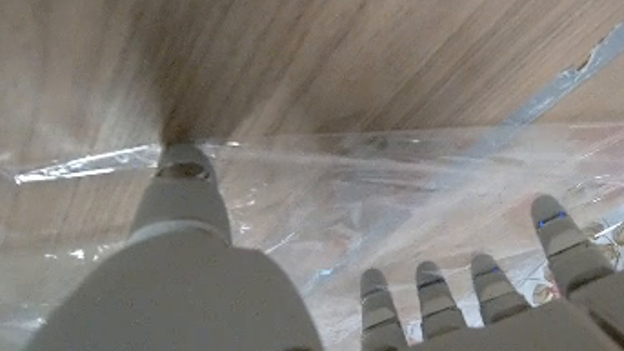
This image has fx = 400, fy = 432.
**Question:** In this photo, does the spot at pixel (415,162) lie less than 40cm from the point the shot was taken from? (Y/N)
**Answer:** Y

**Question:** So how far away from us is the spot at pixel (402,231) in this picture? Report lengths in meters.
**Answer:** 0.234m

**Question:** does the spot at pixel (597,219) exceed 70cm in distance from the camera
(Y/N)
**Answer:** N

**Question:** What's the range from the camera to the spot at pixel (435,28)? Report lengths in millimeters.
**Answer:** 135mm

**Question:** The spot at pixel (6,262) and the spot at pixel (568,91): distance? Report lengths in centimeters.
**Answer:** 24.3cm

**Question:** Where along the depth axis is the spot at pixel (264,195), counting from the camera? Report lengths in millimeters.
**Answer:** 169mm

